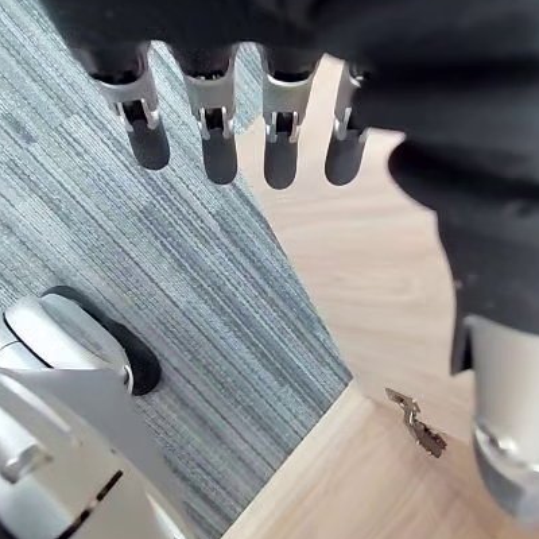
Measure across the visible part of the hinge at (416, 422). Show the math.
True span ≈ 11.1 cm
Edge pixels: (390, 388), (441, 454)
Span in pixels = √((441 − 390)² + (454 − 388)²) = 83 px
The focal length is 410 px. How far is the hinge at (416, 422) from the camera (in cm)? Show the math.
Depth = focal length × true span ÷ span in pixels = 410 × 11.1 ÷ 83 = 54.8 cm
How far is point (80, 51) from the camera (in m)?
0.08
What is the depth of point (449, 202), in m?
0.06
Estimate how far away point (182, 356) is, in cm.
60.2
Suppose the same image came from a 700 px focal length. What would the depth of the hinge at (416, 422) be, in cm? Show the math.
Depth = focal length × true span ÷ span in pixels = 700 × 11.1 ÷ 83 = 93.6 cm
